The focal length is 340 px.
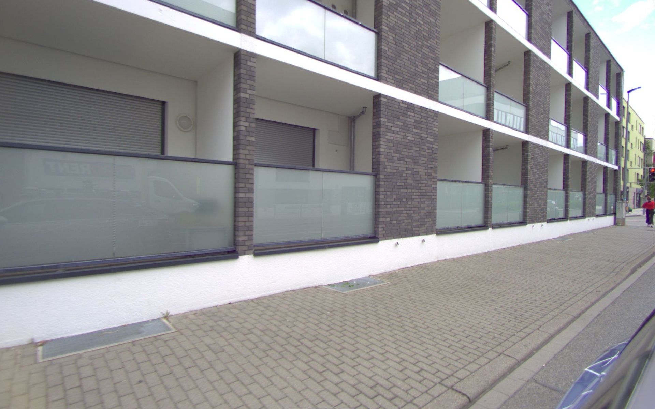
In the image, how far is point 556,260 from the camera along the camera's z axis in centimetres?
818

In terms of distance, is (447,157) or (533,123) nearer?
(447,157)

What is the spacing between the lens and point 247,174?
4.60 m

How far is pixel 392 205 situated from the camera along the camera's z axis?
660cm

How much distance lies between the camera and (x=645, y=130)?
2418 inches

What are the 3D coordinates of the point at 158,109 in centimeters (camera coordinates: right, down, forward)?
(-273, -145, 562)

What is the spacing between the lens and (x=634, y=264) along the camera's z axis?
7846 mm

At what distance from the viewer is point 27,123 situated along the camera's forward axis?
4588 mm

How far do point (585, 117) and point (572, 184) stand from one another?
4982 mm

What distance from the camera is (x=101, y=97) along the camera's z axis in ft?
16.9

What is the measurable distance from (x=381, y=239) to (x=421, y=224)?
1.30 metres

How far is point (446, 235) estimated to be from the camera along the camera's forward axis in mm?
7964

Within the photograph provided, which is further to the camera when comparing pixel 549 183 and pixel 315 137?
pixel 549 183

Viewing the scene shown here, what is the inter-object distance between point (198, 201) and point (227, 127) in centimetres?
119

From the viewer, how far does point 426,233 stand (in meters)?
7.42

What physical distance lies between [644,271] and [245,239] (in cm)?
885

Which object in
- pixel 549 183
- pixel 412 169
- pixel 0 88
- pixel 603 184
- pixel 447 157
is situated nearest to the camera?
pixel 0 88

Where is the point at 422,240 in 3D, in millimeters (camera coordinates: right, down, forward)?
(2156, 837, 7320)

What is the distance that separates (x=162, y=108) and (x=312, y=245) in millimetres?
3355

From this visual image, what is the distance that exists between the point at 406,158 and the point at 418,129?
751mm

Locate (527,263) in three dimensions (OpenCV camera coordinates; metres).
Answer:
(4.58, 1.36, 7.60)

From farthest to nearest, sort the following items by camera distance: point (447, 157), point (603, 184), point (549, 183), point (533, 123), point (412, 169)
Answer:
point (603, 184) → point (549, 183) → point (533, 123) → point (447, 157) → point (412, 169)

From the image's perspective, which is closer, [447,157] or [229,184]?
[229,184]
